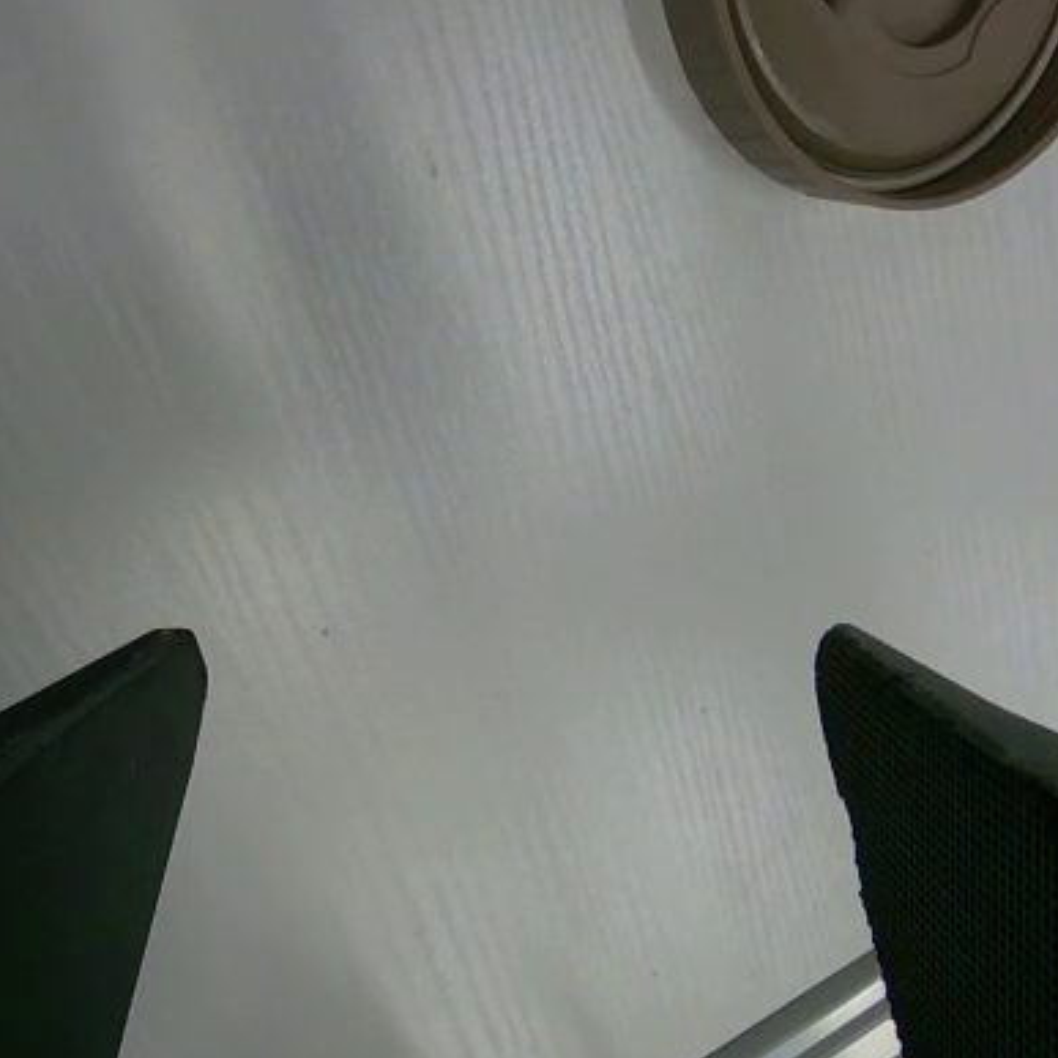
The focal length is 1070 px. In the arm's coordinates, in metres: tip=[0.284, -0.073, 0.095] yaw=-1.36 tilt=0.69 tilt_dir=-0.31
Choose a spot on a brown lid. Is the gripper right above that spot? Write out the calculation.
Brown lid: at (914, 1)
Where the gripper would land: (354, 511)
Error right in the picture ≈ 0.128 m
Error up in the picture ≈ 0.102 m
Picture right, in the arm's axes = (cos(yaw), sin(yaw)) = (cos(-1.36), sin(-1.36)) = (0.209, -0.978)
Picture up, in the arm's axes = (-sin(yaw), cos(yaw)) = (0.978, 0.209)
Move = error right * picture right + error up * picture up = 0.128 * (0.209, -0.978) + 0.102 * (0.978, 0.209) = (0.127, -0.104) m
New position = tip + move = (0.284, -0.073) + (0.127, -0.104) = (0.411, -0.177) m
Distance to move = sqrt(0.127^2 + (-0.104)^2) = 0.164 m
Lined up (within 0.02 m)? 0.164 >= 0.02, so no
